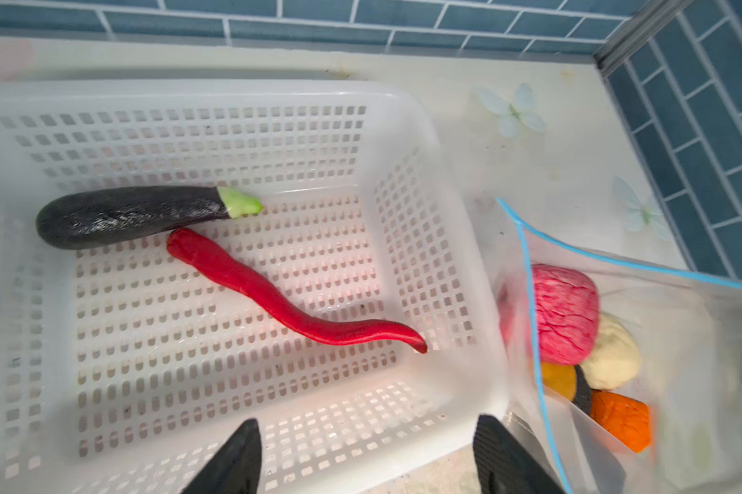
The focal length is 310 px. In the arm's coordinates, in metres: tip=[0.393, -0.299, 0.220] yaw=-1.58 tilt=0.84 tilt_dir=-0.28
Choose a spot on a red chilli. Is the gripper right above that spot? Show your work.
Red chilli: at (279, 303)
Going straight down, the gripper lands at: (299, 388)
Error right in the picture: about -0.023 m
Error up in the picture: about 0.067 m
Picture right, in the arm's axes = (cos(yaw), sin(yaw)) = (cos(-1.58), sin(-1.58)) = (-0.009, -1.000)
Picture up, in the arm's axes = (-sin(yaw), cos(yaw)) = (1.000, -0.009)
Move = error right * picture right + error up * picture up = -0.023 * (-0.009, -1.000) + 0.067 * (1.000, -0.009) = (0.067, 0.022) m
New position = tip + move = (0.393, -0.299) + (0.067, 0.022) = (0.460, -0.277) m
Distance to move = sqrt(0.067^2 + 0.022^2) = 0.071 m
Lined up (within 0.02 m)? 0.071 >= 0.02, so no
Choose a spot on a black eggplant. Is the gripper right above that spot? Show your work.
Black eggplant: at (124, 216)
Going straight down, the gripper lands at: (299, 388)
Error right in the picture: about -0.148 m
Error up in the picture: about 0.126 m
Picture right, in the arm's axes = (cos(yaw), sin(yaw)) = (cos(-1.58), sin(-1.58)) = (-0.009, -1.000)
Picture up, in the arm's axes = (-sin(yaw), cos(yaw)) = (1.000, -0.009)
Move = error right * picture right + error up * picture up = -0.148 * (-0.009, -1.000) + 0.126 * (1.000, -0.009) = (0.127, 0.147) m
New position = tip + move = (0.393, -0.299) + (0.127, 0.147) = (0.520, -0.152) m
Distance to move = sqrt(0.127^2 + 0.147^2) = 0.194 m
Lined up (within 0.02 m)? 0.194 >= 0.02, so no
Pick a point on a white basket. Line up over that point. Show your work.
White basket: at (174, 87)
Going straight down, the gripper lands at: (299, 388)
Error right in the picture: about -0.107 m
Error up in the picture: about 0.192 m
Picture right, in the arm's axes = (cos(yaw), sin(yaw)) = (cos(-1.58), sin(-1.58)) = (-0.009, -1.000)
Picture up, in the arm's axes = (-sin(yaw), cos(yaw)) = (1.000, -0.009)
Move = error right * picture right + error up * picture up = -0.107 * (-0.009, -1.000) + 0.192 * (1.000, -0.009) = (0.193, 0.105) m
New position = tip + move = (0.393, -0.299) + (0.193, 0.105) = (0.586, -0.194) m
Distance to move = sqrt(0.193^2 + 0.105^2) = 0.220 m
Lined up before the move (within 0.02 m)? 0.220 >= 0.02, so no
